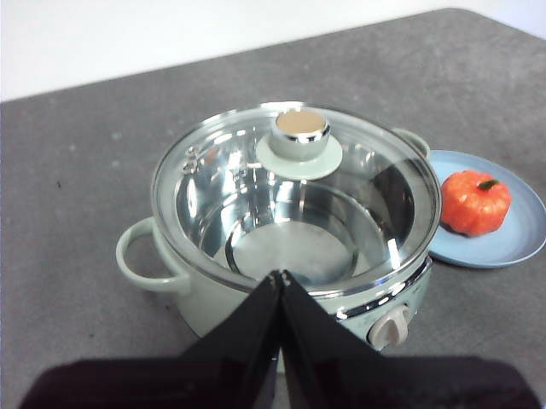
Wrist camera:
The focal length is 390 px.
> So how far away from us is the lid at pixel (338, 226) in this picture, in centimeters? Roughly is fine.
42 centimeters
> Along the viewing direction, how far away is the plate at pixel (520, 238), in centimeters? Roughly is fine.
46 centimeters
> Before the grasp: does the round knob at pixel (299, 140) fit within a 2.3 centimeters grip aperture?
no
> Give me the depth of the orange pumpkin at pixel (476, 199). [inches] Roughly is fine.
17 inches
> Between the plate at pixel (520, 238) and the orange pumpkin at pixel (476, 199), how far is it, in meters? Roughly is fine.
0.08 meters
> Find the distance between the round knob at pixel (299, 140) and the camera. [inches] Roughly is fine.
11 inches
